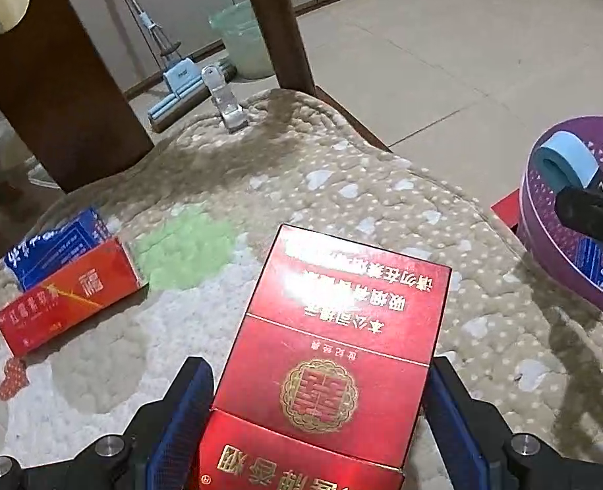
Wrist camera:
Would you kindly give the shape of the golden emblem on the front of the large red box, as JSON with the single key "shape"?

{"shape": "round"}

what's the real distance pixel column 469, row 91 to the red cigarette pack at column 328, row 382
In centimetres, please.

around 110.1 centimeters

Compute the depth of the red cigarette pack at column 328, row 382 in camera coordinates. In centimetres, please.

around 10.4 centimeters

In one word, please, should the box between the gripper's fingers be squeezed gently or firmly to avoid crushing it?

Gently

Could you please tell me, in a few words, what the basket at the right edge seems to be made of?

Purple plastic

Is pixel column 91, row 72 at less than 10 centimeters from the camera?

no

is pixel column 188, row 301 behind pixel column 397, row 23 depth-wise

no

